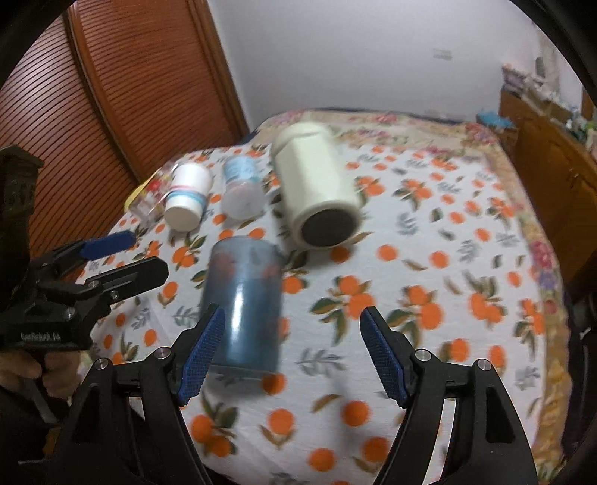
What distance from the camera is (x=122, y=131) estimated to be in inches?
23.80

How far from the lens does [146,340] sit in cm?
19.8

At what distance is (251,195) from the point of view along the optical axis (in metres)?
0.27

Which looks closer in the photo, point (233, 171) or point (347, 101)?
point (233, 171)

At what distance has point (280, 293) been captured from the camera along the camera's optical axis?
178 millimetres

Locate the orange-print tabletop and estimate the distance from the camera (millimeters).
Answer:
(429, 261), 199 millimeters

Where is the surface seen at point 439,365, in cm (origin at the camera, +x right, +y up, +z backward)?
(5.2, -4.2, -6.1)

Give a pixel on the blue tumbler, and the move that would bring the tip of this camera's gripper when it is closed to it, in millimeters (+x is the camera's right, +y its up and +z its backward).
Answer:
(244,302), offset (-33, 0, -18)

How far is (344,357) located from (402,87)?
2.14 meters

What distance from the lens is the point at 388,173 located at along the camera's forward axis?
30.0 centimetres

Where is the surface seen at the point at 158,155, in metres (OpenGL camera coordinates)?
(-0.572, 0.392, -0.803)

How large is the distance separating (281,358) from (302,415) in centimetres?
5.1

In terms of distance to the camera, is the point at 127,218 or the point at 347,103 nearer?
the point at 127,218

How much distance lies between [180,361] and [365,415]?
0.14 meters

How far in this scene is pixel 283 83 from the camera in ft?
5.80

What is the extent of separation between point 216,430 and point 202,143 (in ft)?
3.92

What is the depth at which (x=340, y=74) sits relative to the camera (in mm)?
1544

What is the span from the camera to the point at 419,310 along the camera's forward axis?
6.75 inches

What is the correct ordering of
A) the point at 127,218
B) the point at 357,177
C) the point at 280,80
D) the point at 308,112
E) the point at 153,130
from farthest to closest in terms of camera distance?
the point at 280,80 > the point at 308,112 > the point at 153,130 > the point at 127,218 > the point at 357,177
